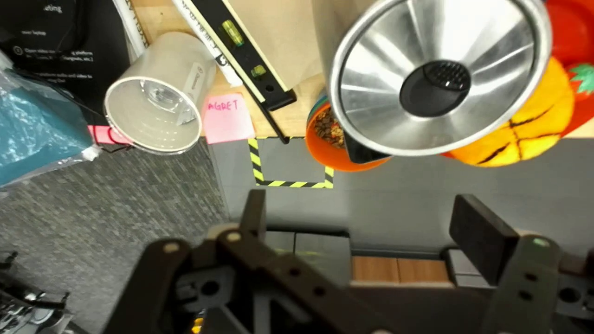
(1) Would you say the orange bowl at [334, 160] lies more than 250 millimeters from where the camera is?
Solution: yep
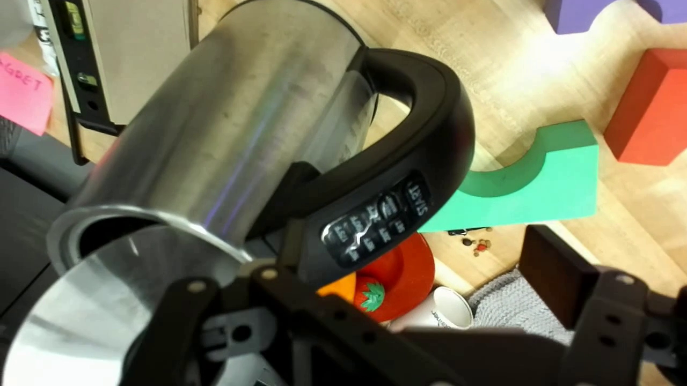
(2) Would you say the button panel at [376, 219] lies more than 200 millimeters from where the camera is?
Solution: nope
